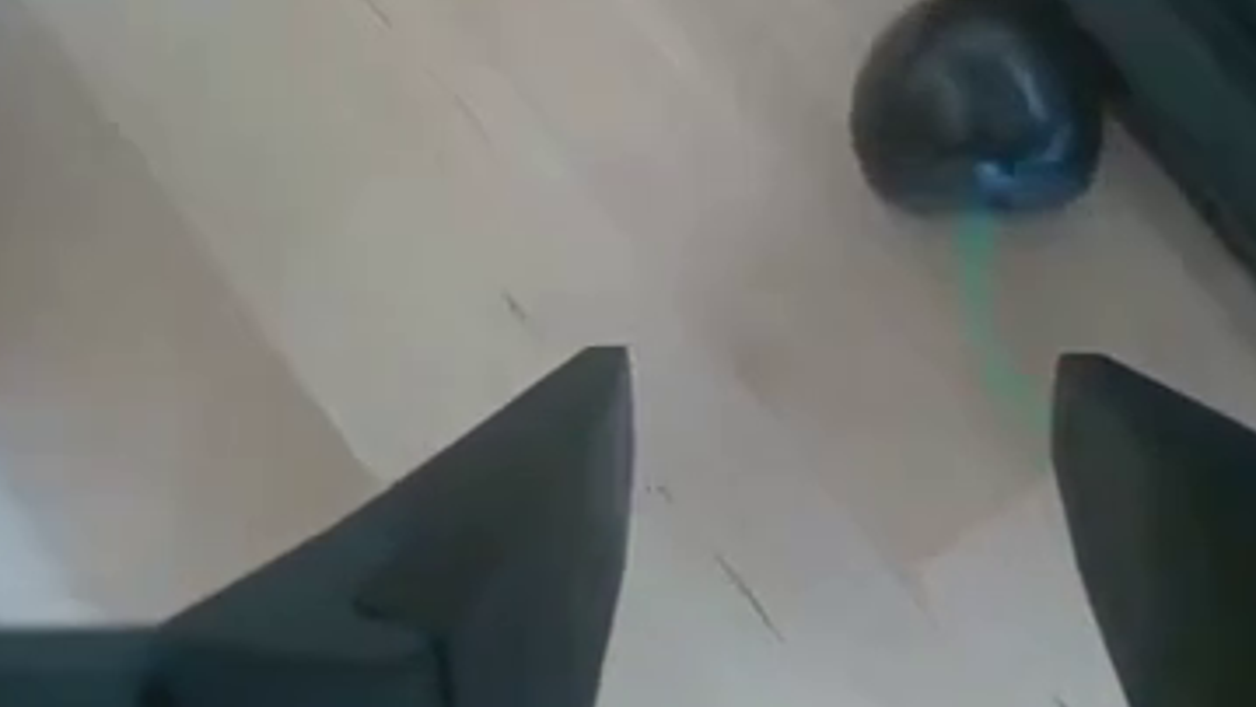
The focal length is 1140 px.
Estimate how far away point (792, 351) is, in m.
0.128
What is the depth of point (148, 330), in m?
0.148
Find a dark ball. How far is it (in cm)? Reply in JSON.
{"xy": [981, 78], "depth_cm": 11.3}
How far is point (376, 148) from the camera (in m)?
0.139
